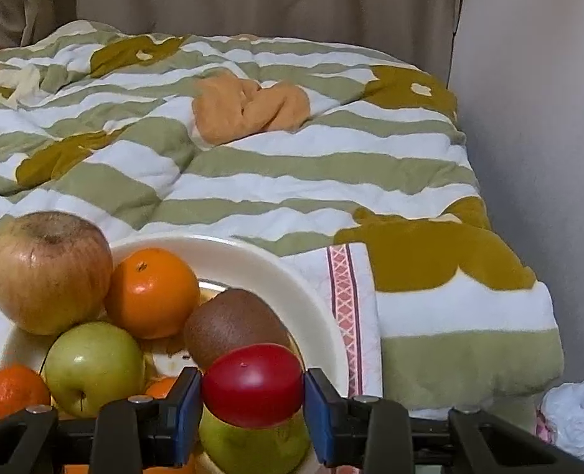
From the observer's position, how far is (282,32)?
130.5 centimetres

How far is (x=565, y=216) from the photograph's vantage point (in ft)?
2.323

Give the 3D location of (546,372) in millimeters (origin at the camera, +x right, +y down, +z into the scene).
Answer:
(266, 133, 413)

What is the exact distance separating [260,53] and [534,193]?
0.710 meters

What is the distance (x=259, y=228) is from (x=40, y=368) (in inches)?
14.21

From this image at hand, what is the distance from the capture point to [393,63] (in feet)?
3.615

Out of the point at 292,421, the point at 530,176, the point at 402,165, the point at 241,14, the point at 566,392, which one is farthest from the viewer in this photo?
the point at 241,14

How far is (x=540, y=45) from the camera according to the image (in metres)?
0.746

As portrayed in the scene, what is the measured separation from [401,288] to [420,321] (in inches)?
1.59

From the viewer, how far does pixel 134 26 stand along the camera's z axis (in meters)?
1.273

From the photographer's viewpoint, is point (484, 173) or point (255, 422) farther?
point (484, 173)

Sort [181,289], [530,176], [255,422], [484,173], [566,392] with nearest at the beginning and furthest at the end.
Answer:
[255,422], [181,289], [566,392], [530,176], [484,173]

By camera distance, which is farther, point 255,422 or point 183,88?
point 183,88

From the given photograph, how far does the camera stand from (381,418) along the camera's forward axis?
0.090m

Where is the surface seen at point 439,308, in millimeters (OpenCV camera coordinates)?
(146, 69, 439)

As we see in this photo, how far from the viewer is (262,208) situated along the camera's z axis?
655 mm

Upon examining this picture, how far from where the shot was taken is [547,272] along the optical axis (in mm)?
761

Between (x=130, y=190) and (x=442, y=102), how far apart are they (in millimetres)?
686

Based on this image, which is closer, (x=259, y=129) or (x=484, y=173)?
(x=259, y=129)

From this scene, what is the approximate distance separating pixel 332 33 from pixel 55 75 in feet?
2.637

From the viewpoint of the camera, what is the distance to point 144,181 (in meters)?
0.668

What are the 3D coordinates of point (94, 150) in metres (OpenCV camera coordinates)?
(-0.325, -0.149, 0.718)

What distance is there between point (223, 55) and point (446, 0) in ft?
2.033
